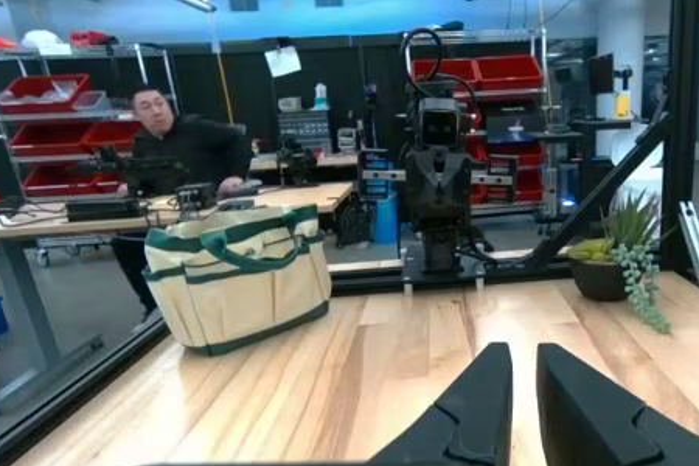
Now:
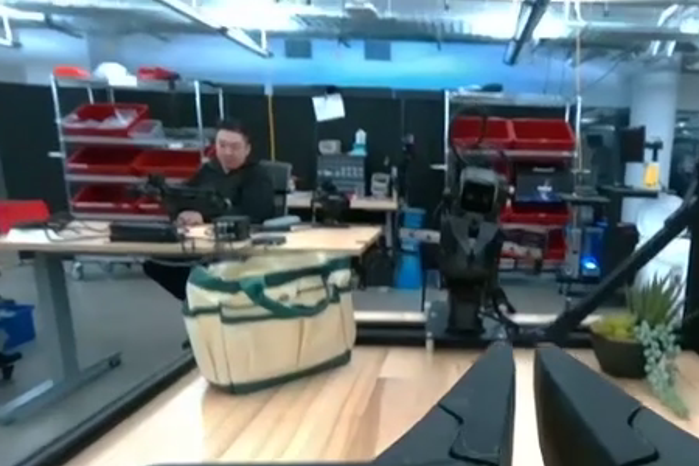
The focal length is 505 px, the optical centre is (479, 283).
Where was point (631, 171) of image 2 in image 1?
[602, 103]
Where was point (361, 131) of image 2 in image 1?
[320, 84]
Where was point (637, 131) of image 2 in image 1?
[605, 59]
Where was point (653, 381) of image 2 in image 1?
[634, 301]
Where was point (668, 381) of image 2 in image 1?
[649, 300]
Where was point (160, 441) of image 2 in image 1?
[140, 408]
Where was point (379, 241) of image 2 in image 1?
[351, 196]
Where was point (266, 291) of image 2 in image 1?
[229, 245]
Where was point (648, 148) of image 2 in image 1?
[618, 77]
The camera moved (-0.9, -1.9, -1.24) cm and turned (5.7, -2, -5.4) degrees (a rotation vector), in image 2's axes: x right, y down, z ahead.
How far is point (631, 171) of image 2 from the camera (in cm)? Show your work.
In image 1: (602, 103)
Lens distortion: small
Corrected for the turn = (602, 103) rotated by (-5.7, 2, 5.4) degrees = (631, 169)
Disparity in y = 169 - 171 = -2 px, too small to triangulate
Depth ≈ 433.8 cm
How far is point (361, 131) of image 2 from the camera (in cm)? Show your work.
In image 1: (320, 84)
Lens distortion: small
Corrected for the turn = (320, 84) rotated by (-5.7, 2, 5.4) degrees = (360, 129)
Disparity in y = 129 - 131 = -2 px, too small to triangulate
Depth ≈ 491.3 cm
